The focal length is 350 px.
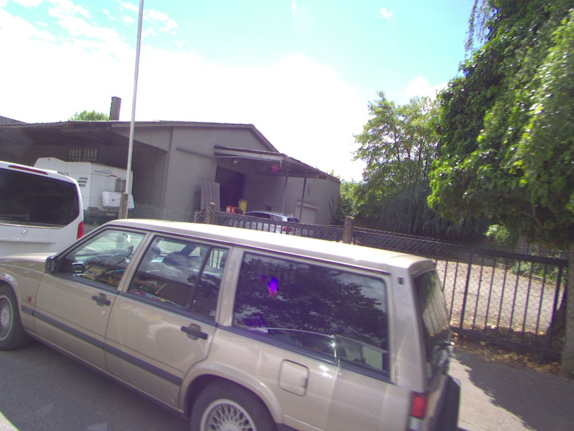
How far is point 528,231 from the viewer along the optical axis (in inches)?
215

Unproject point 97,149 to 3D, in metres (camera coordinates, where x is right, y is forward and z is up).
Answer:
(-10.94, 19.87, 3.63)

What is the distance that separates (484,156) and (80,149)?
22.3 m

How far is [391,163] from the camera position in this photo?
33.9 m

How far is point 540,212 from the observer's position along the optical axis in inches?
213

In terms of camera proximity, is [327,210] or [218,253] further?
[327,210]

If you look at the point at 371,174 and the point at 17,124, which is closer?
the point at 17,124

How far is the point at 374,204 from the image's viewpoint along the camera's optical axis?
33.5 metres

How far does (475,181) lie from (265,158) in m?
13.6

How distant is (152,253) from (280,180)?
24064mm

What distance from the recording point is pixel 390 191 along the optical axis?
3205 cm

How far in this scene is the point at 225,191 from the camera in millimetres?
21300

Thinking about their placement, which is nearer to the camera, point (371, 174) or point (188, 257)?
point (188, 257)

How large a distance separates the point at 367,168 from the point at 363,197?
408 cm

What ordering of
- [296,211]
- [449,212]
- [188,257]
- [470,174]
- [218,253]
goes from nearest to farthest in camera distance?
[218,253], [188,257], [470,174], [449,212], [296,211]

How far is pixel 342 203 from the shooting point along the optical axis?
37237 mm

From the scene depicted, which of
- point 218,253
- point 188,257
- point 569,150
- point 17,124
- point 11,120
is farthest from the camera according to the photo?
point 11,120

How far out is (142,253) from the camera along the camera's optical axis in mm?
2537

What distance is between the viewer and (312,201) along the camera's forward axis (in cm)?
3174

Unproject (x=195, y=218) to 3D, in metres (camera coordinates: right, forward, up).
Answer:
(-4.75, 18.05, -0.14)

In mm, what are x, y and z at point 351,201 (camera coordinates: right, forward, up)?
(6740, 37928, 1437)

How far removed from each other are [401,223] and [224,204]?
593 inches

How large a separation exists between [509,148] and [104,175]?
51.6 feet
